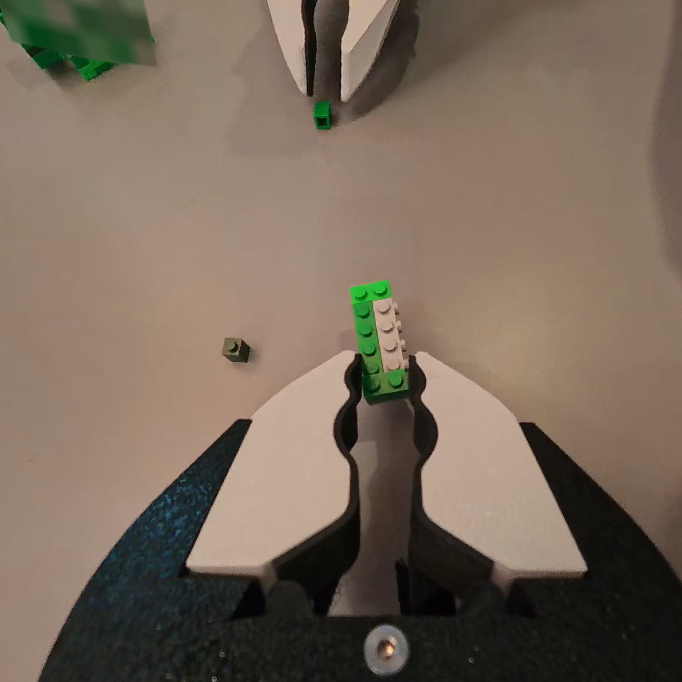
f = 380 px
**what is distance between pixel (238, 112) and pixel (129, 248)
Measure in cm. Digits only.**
10.0

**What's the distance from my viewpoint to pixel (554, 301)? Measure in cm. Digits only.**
16.9

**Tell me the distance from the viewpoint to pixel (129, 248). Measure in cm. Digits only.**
21.6

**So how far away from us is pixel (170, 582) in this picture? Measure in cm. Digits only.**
6.0

